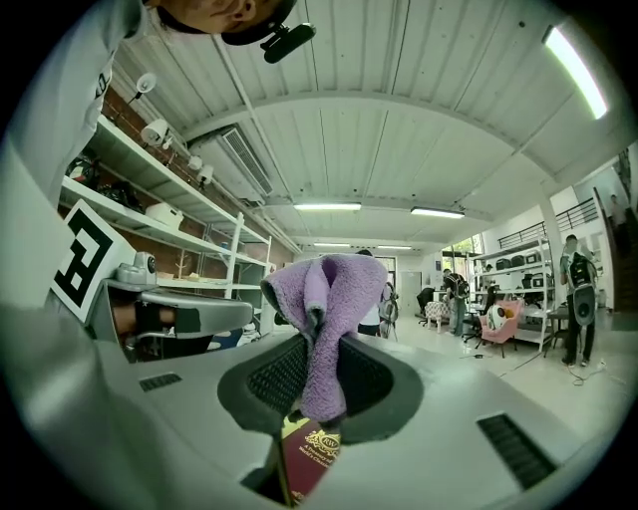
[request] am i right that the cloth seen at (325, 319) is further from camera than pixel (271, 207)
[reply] no
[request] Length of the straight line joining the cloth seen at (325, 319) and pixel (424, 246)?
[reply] I get 589.3 cm.
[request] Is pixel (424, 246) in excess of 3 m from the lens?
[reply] yes
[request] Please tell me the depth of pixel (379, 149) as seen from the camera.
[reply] Approximately 179.1 cm.
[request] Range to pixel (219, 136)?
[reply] Its depth is about 130.5 cm.
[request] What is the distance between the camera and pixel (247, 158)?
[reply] I'd say 172.4 cm.
